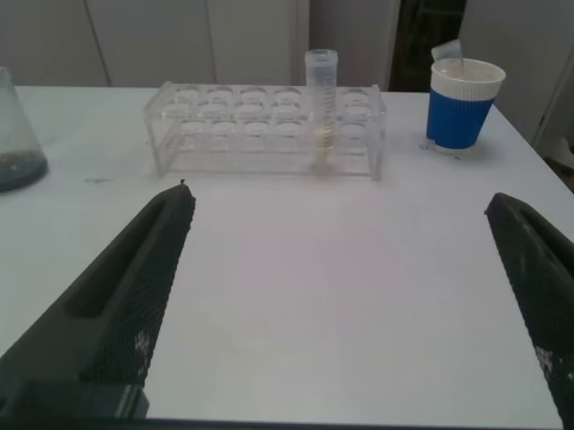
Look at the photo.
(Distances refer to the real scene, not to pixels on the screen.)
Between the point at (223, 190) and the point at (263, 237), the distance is 8.3 centimeters.
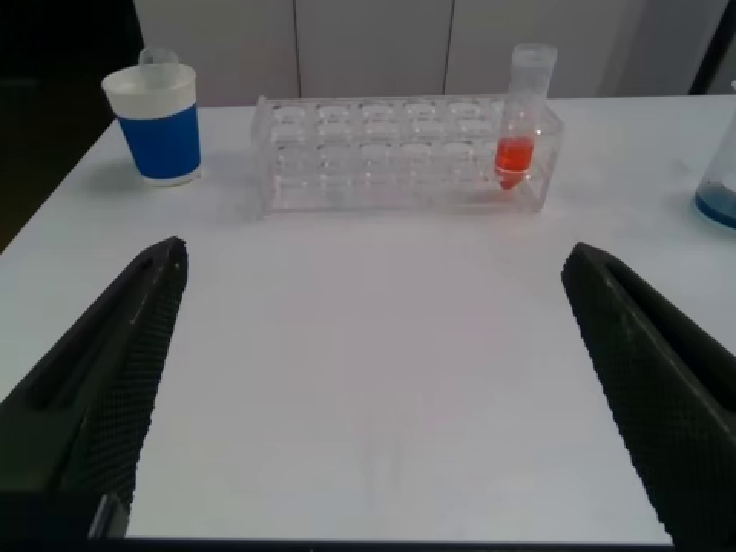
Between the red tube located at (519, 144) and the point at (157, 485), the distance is 34.0 centimeters.
